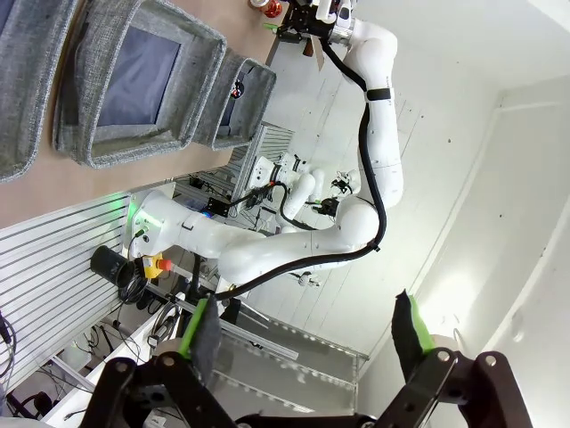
**What depth does the camera see the spot at (233, 396) at? Measure in centimetres. Roughly is fine.**
By my estimate, the spot at (233, 396) is 274cm from the camera.

**Depth check: which is nearer the camera, the spot at (441, 297) or the spot at (541, 243)?**
Of the spot at (541, 243) and the spot at (441, 297), the one nearer the lens is the spot at (541, 243).

**If I'm looking through this camera, how far away is the spot at (436, 209)? Measure in centimetres. Roughly is fine.**
The camera's distance to the spot at (436, 209) comes out to 326cm.

**What's the camera depth reading for the spot at (144, 118)? Measure in centimetres. Roughly is fine.**
In camera coordinates, the spot at (144, 118) has a depth of 51cm.

**What's the range from the camera to the spot at (542, 131)? Measure in centimetres. Roughly is fine.**
The camera's distance to the spot at (542, 131) comes out to 201cm.

**What is the distance between the camera and the spot at (280, 326)? Measure in centimetres. Roughly is fine.**
In camera coordinates, the spot at (280, 326) has a depth of 382cm.

